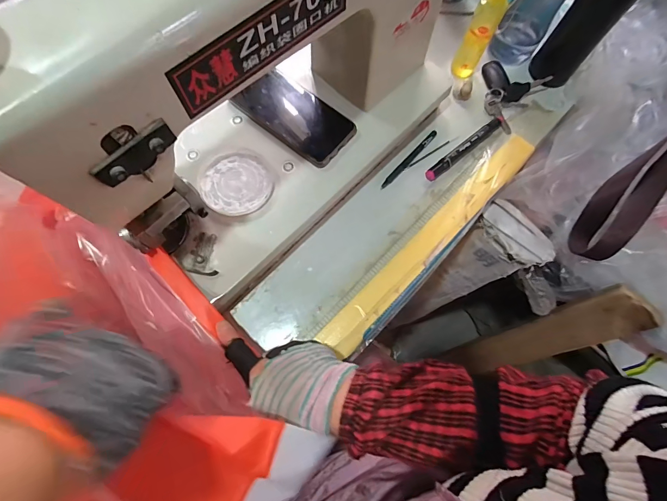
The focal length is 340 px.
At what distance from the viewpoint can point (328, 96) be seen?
0.47 m

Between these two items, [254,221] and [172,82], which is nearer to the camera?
[172,82]

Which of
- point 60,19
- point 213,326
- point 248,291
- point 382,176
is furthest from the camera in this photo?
point 382,176

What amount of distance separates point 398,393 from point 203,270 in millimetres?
251

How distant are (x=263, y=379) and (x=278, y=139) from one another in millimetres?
295

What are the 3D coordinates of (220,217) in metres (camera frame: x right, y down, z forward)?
(-0.138, -0.041, 0.416)

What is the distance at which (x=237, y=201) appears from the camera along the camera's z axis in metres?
0.42

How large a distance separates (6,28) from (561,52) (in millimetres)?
640

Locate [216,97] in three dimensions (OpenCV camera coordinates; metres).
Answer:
(-0.090, -0.118, 0.263)

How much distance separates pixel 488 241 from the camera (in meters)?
0.56

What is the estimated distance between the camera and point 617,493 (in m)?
0.19

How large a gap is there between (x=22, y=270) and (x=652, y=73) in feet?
2.78

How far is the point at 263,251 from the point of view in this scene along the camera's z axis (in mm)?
405

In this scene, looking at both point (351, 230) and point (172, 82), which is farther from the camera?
point (351, 230)

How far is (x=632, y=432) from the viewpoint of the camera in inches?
8.46

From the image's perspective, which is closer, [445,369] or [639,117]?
[445,369]

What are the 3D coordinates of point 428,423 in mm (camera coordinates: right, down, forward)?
(76, 138, 273)

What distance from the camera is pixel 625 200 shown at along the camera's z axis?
1.552 ft

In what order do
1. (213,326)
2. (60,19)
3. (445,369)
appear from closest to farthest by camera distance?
(60,19), (445,369), (213,326)

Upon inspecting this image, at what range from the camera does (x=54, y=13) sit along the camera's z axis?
196 mm

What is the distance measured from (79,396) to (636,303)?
2.151 ft

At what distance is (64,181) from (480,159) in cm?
49.8

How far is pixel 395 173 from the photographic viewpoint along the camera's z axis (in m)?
0.49
